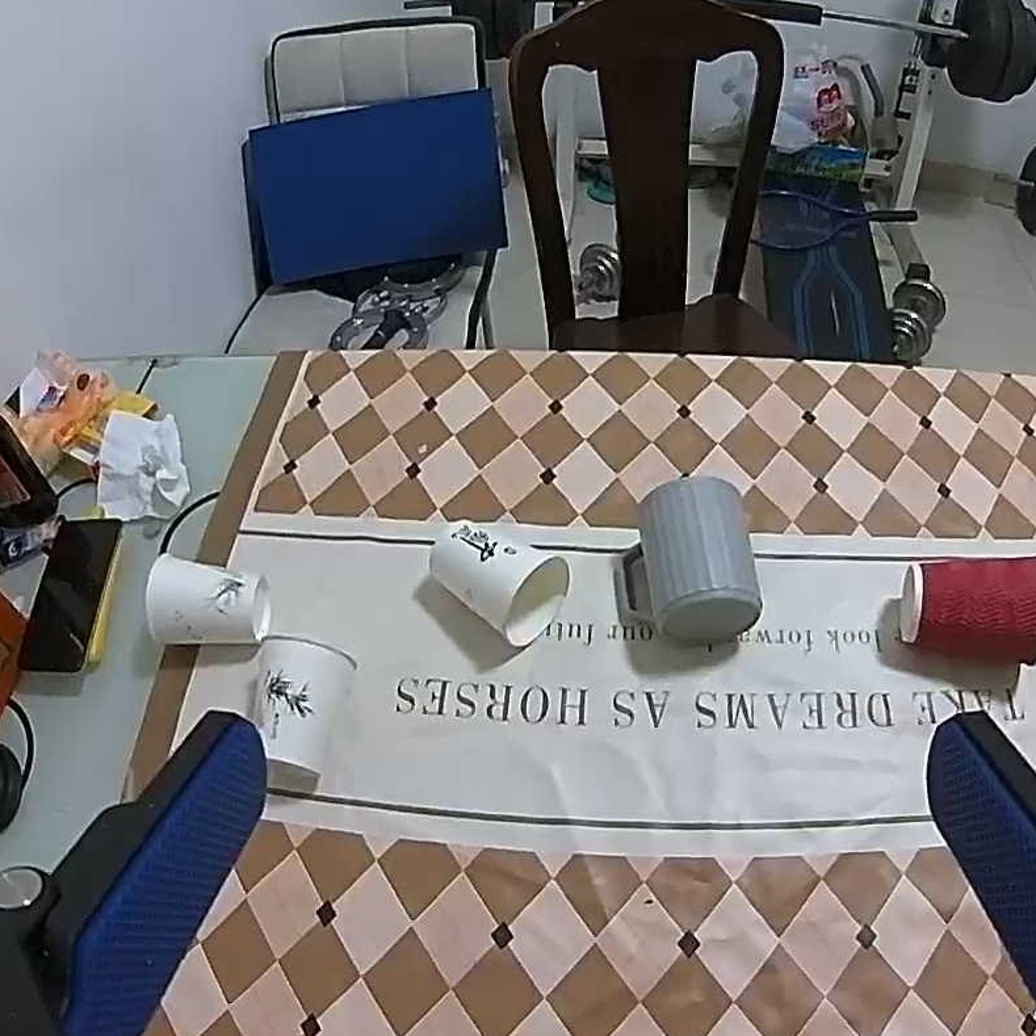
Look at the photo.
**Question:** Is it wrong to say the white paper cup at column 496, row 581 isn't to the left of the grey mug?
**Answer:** Yes.

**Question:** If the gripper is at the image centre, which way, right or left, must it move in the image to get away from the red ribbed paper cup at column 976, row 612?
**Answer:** Left.

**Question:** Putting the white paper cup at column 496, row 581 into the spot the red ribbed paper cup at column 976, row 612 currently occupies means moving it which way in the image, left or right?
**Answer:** Right.

